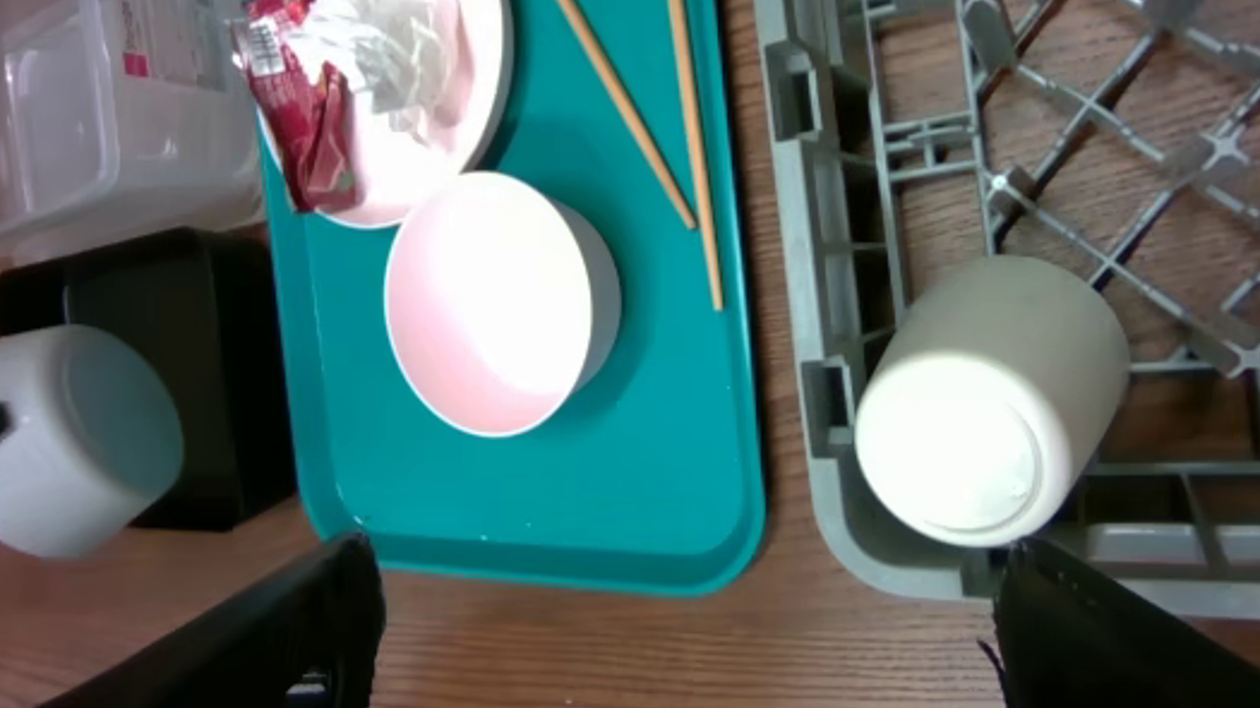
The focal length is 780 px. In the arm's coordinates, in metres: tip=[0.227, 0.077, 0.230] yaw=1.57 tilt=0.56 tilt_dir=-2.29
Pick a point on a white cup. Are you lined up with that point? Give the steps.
White cup: at (994, 392)
Going straight down, the gripper lands at: (889, 393)
Offset right in the image ≈ 0.026 m
Offset up in the image ≈ 0.003 m
Image right, in the arm's axes = (cos(yaw), sin(yaw)) = (cos(1.57), sin(1.57)) = (0.001, 1.000)
Image up, in the arm's axes = (-sin(yaw), cos(yaw)) = (-1.000, 0.001)
Move = offset right × image right + offset up × image up = 0.026 × (0.001, 1.000) + 0.003 × (-1.000, 0.001) = (-0.003, 0.026) m
New position = tip + move = (0.227, 0.077) + (-0.003, 0.026) = (0.224, 0.103) m
Distance to move = √((-0.003)² + 0.026²) = 0.026 m
Lined up (within 0.02 m)? 0.026 ≥ 0.02, so no
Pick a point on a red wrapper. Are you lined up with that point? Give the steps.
Red wrapper: at (306, 106)
Going straight down, the gripper lands at: (889, 393)
Offset right in the image ≈ -0.338 m
Offset up in the image ≈ 0.112 m
Image right, in the arm's axes = (cos(yaw), sin(yaw)) = (cos(1.57), sin(1.57)) = (0.001, 1.000)
Image up, in the arm's axes = (-sin(yaw), cos(yaw)) = (-1.000, 0.001)
Move = offset right × image right + offset up × image up = -0.338 × (0.001, 1.000) + 0.112 × (-1.000, 0.001) = (-0.112, -0.338) m
New position = tip + move = (0.227, 0.077) + (-0.112, -0.338) = (0.115, -0.261) m
Distance to move = √((-0.112)² + (-0.338)²) = 0.356 m
Lined up (within 0.02 m)? 0.356 ≥ 0.02, so no
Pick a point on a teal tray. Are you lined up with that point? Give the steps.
Teal tray: at (606, 502)
Going straight down, the gripper lands at: (889, 393)
Offset right in the image ≈ -0.159 m
Offset up in the image ≈ -0.090 m
Image right, in the arm's axes = (cos(yaw), sin(yaw)) = (cos(1.57), sin(1.57)) = (0.001, 1.000)
Image up, in the arm's axes = (-sin(yaw), cos(yaw)) = (-1.000, 0.001)
Move = offset right × image right + offset up × image up = -0.159 × (0.001, 1.000) + (-0.090) × (-1.000, 0.001) = (0.090, -0.159) m
New position = tip + move = (0.227, 0.077) + (0.090, -0.159) = (0.317, -0.082) m
Distance to move = √(0.090² + (-0.159)²) = 0.183 m
Lined up (within 0.02 m)? 0.183 ≥ 0.02, so no
